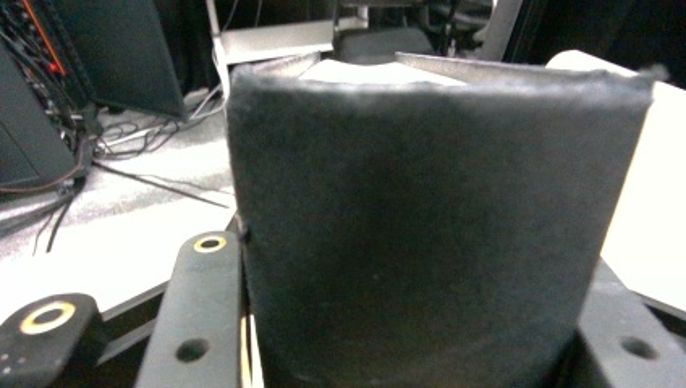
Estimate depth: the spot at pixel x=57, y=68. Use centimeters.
~149.9 centimeters.
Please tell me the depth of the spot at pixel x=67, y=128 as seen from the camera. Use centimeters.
~136.4 centimeters.
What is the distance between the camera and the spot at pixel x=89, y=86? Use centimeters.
~161.3 centimeters.
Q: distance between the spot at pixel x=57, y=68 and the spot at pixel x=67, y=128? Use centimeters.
~34.6 centimeters.
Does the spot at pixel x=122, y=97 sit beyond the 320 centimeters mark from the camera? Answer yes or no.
No.
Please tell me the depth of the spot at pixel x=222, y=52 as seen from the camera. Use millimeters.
~1682 millimeters.
